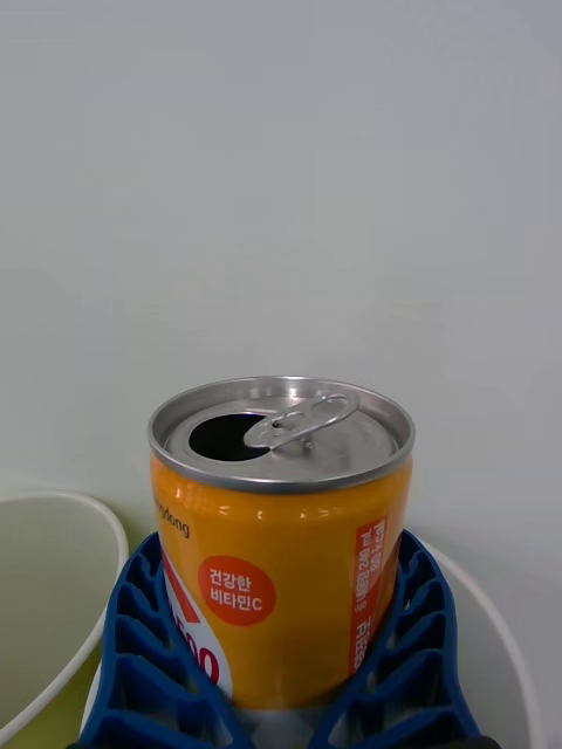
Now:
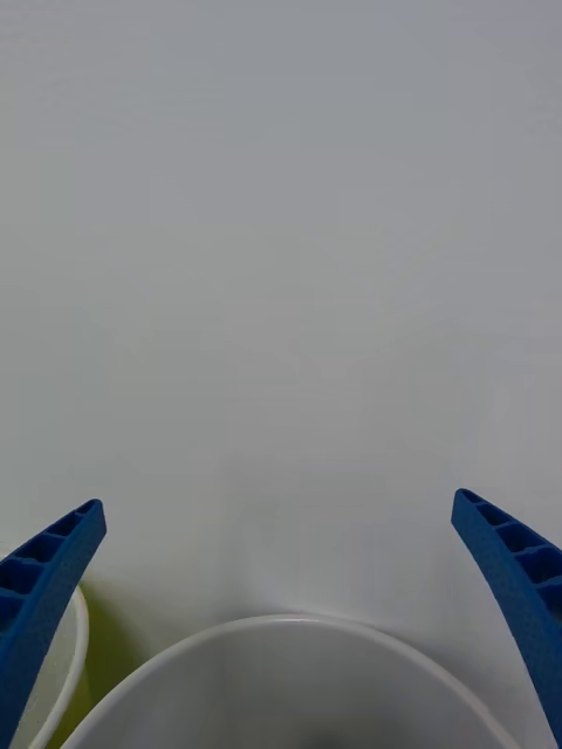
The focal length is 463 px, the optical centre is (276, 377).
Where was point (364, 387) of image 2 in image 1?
[341, 315]
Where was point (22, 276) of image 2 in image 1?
[32, 243]
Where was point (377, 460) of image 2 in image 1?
[356, 375]
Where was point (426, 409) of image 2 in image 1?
[393, 328]
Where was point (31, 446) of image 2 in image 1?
[54, 396]
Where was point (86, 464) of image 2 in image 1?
[105, 406]
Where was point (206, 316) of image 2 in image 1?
[202, 265]
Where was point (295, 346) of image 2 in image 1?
[280, 285]
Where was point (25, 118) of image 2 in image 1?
[18, 96]
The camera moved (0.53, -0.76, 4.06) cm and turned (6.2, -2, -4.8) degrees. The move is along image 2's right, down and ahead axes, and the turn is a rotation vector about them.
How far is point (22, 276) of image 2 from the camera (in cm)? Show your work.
In image 1: (32, 243)
Lens distortion: small
With the camera's turn undone = (32, 243) rotated by (-6.2, 2, 4.8) degrees = (68, 279)
Parallax in x = 68 - 22 = 46 px
Pixels from centre = 68 - 276 = -208 px
Depth = (focal length · move right - pixels from centre · move ahead) / parallax = (463 · 0.53 - (-208) · 4.06) / 46 = (245.39 - (-844.48)) / 46 = 1089.87 / 46 = 23.7 cm
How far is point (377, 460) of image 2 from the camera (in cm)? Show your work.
In image 1: (356, 375)
Lens distortion: small
With the camera's turn undone = (356, 375) rotated by (-6.2, 2, 4.8) degrees = (371, 433)
Parallax in y = 433 - 460 = -27 px
Pixels from centre = 433 - 377 = 56 px
Depth = (focal length · move down - pixels from centre · move ahead) / parallax = (463 · (-0.76) - 56 · 4.06) / (-27) = (-351.88 - 227.36) / (-27) = -579.24 / (-27) = 21.5 cm
